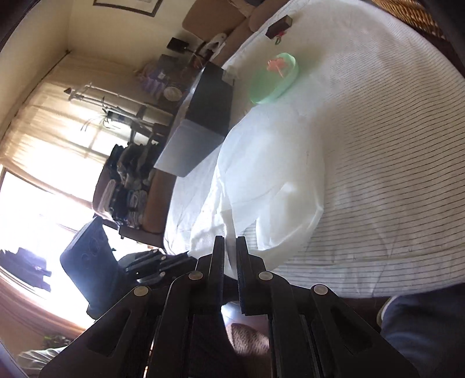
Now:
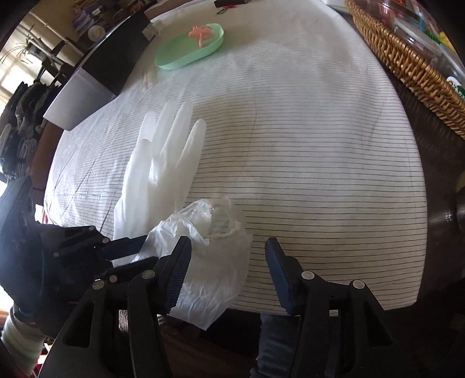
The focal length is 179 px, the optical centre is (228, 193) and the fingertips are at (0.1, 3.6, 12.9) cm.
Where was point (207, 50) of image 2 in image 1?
[291, 78]
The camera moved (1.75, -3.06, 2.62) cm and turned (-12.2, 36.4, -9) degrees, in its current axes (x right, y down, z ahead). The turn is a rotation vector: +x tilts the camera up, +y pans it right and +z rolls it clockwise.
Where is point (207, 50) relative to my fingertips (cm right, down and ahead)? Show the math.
Match in image 1: (291, 78)
Lens distortion: too large to triangulate
Depth ≈ 20.9 cm
Right of the camera ≈ -3.2 cm
Down from the camera ≈ -21.8 cm
Offset = (right, down, depth) - fingertips = (-3.2, -21.8, 20.9) - (0.1, 3.6, 12.9) = (-3.3, -25.4, 8.0) cm
Would closing now pinch that exact spot? no
